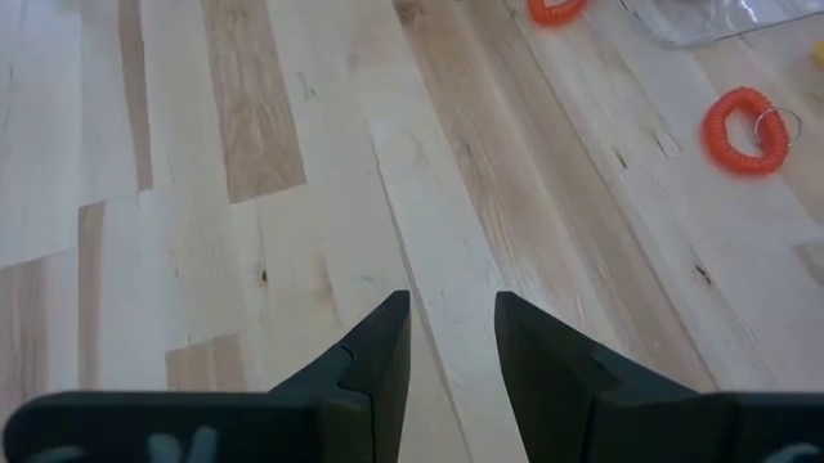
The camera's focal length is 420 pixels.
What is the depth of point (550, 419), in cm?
7.3
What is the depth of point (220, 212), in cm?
24.1
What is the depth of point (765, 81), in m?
0.264
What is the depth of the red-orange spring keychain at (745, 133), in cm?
25.3
